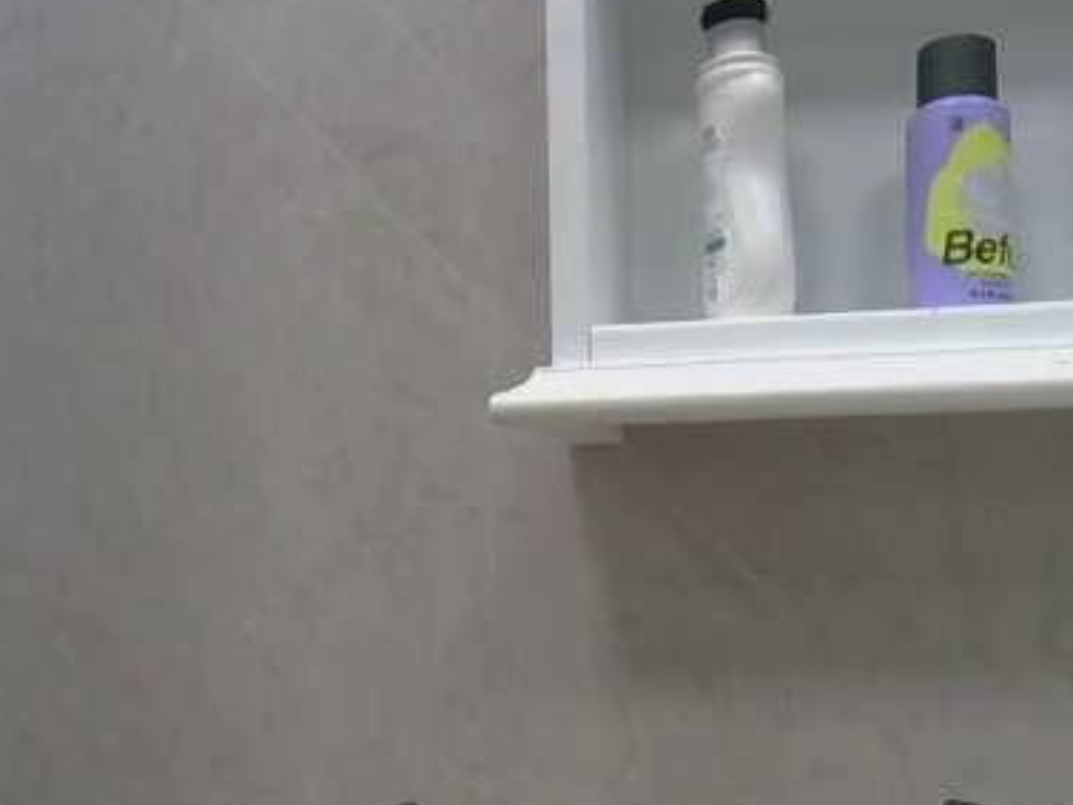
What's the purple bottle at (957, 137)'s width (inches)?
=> About 1.6 inches
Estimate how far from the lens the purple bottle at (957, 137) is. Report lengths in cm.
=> About 46.8 centimeters
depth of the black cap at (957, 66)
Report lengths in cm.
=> About 47.0 centimeters
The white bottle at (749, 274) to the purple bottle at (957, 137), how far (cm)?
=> About 10.2 centimeters
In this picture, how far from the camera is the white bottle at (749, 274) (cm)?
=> About 48.6 centimeters
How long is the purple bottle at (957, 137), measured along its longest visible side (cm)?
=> About 11.4 centimeters
